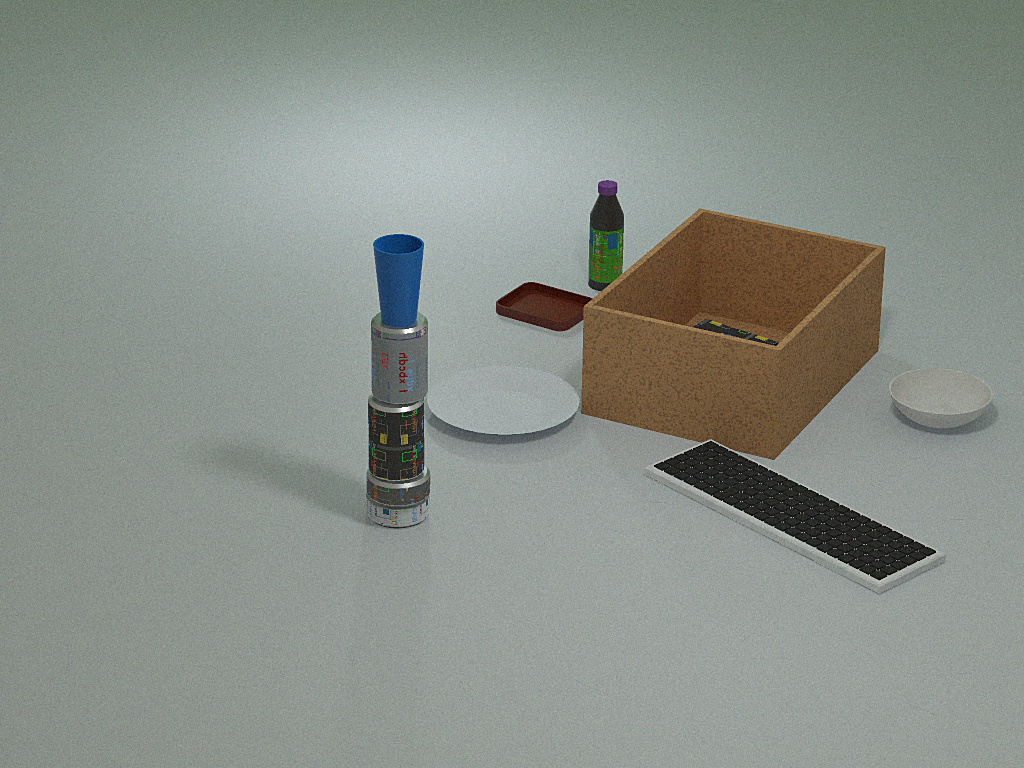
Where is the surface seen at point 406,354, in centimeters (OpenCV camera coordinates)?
(-13.7, -3.8, 408.9)

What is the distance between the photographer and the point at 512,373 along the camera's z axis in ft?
15.041

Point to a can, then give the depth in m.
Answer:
(399, 361), 4.092 m

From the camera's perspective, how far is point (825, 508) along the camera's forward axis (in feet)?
13.864

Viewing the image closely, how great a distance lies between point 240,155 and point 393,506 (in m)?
1.347

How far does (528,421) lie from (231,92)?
1.394 metres

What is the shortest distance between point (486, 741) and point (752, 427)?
2.717 ft

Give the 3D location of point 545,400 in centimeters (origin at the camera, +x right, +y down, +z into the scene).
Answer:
(4.8, 2.4, 453.1)

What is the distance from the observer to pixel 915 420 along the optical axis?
4.461 m

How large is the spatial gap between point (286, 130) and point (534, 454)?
127.7 centimetres

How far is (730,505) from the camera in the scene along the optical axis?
4.237 m

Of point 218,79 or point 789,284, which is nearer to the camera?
point 789,284

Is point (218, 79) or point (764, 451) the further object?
point (218, 79)

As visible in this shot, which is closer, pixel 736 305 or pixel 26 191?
pixel 736 305

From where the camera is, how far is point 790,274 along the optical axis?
15.457 feet

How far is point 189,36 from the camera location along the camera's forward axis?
231.76 inches

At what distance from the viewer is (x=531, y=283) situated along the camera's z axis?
487.3 cm

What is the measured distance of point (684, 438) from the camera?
4441 millimetres
